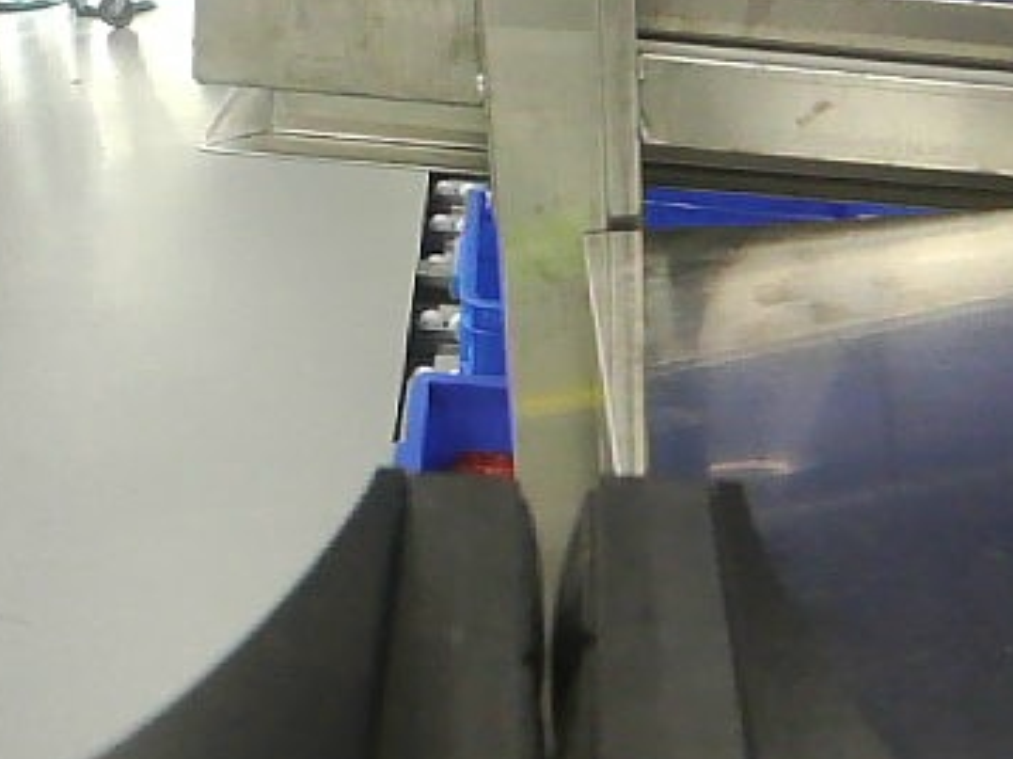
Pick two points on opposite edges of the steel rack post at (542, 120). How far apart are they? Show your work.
True size: about 6.1 cm
Edges: (488, 123), (635, 115)
Size in the image = sqrt((635 - 488)^2 + (123 - 115)^2) = 147 px
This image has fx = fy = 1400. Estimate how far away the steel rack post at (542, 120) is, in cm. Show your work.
Distance from the camera = focal length * true size / size in the image = 1400 * 6.1 / 147 = 58.1 cm
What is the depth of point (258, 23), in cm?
61.4
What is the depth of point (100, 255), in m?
2.770
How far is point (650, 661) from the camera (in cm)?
9.0
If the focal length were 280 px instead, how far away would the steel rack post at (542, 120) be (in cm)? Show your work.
Distance from the camera = focal length * true size / size in the image = 280 * 6.1 / 147 = 11.6 cm
